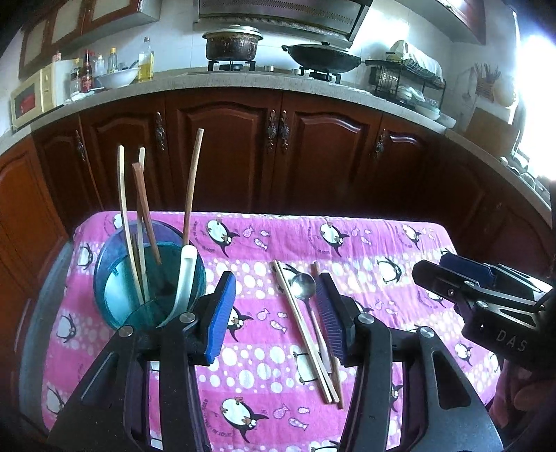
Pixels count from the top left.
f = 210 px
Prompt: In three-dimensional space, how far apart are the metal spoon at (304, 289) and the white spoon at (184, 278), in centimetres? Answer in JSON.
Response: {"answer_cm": 20.1}

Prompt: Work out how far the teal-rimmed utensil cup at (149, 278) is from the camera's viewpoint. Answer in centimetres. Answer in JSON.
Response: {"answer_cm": 20.9}

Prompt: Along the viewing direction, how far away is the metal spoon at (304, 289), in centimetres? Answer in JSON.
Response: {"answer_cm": 32.3}

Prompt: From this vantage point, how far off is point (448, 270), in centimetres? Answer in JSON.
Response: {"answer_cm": 10.6}

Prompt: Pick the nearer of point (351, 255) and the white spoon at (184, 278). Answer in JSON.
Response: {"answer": "white spoon at (184, 278)"}

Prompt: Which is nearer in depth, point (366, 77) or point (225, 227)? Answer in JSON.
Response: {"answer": "point (225, 227)"}

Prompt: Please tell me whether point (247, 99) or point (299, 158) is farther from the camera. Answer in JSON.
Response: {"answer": "point (299, 158)"}

